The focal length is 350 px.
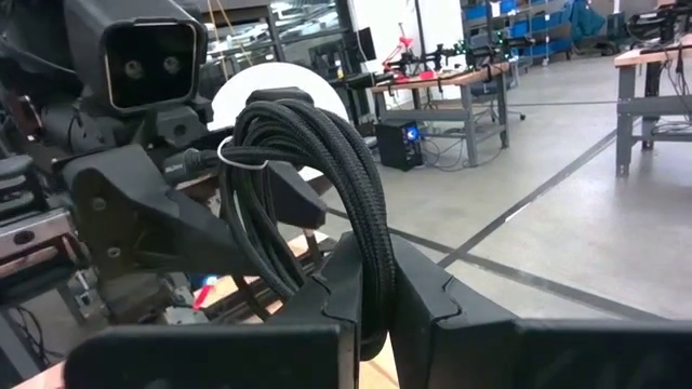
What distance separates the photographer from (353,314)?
62 millimetres

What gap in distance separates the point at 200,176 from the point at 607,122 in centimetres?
455.5

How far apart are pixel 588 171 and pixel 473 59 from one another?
5.198ft

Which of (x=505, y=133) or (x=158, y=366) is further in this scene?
(x=505, y=133)

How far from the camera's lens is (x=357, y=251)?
92 millimetres

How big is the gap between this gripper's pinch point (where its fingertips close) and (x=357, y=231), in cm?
2.4

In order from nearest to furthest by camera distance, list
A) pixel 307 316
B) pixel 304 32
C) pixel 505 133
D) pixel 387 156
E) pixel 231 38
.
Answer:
pixel 307 316 < pixel 505 133 < pixel 387 156 < pixel 231 38 < pixel 304 32

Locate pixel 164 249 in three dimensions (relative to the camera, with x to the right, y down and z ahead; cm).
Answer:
(-7.6, 2.4, 14.8)

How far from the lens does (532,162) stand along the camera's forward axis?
127.24 inches

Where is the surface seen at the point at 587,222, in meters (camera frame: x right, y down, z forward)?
(1.525, 0.185, 2.183)

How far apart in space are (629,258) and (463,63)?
2.732 meters

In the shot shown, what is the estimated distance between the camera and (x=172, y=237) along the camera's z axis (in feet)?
0.468

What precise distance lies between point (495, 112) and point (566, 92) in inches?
64.50

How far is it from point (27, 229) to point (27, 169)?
0.026 metres

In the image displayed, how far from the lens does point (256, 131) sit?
0.357 ft

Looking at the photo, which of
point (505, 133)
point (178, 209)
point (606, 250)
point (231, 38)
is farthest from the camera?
point (231, 38)

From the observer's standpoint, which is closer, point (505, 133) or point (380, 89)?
point (505, 133)

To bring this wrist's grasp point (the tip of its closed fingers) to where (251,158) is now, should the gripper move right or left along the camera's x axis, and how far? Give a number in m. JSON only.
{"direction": "left", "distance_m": 0.041}

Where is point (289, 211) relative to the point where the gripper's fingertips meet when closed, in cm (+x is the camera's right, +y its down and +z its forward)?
(-3.8, -0.9, 6.4)

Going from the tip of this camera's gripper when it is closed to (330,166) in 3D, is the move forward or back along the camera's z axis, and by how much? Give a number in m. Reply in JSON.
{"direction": "back", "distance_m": 0.018}

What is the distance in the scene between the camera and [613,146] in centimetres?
310.5

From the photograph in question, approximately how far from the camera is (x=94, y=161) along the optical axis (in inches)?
5.51

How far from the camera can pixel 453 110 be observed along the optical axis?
11.883 ft

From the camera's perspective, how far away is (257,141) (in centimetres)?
11.1

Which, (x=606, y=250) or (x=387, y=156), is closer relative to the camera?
(x=606, y=250)

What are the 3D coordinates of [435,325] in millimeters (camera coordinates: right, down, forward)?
(16, 24, 62)

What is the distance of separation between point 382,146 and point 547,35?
3.958 m
